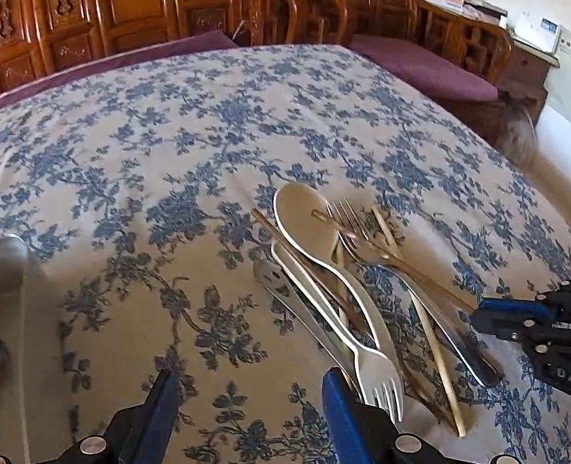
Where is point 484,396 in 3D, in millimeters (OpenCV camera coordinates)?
(133, 99, 185)

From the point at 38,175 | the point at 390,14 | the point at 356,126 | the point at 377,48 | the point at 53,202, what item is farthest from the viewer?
the point at 390,14

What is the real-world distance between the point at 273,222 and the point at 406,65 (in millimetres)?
896

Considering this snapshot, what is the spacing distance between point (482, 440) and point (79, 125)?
0.528m

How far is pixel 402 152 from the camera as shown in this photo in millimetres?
377

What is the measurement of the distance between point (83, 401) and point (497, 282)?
31.5 cm

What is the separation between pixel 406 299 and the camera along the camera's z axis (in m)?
0.236

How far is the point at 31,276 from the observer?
0.166 meters

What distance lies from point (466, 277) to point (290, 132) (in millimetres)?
237

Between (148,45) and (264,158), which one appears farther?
(148,45)

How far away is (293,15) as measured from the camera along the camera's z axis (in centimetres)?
69.1

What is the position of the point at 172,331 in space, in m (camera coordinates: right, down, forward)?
(-0.069, 0.060, 0.203)

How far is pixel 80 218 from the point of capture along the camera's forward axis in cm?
26.9

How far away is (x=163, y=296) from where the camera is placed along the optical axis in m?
0.220

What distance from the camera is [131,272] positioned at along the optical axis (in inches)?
9.08

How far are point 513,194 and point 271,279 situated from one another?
0.315 m

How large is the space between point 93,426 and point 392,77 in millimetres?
653

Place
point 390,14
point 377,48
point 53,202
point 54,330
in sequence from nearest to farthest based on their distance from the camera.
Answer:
point 54,330 < point 53,202 < point 377,48 < point 390,14

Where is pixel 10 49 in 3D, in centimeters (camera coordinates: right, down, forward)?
(-91.1, -69.8, 82.5)

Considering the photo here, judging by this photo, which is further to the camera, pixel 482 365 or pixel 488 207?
pixel 488 207

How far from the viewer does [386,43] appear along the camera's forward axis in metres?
1.139

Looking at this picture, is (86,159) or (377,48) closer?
(86,159)

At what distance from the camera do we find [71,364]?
0.583ft
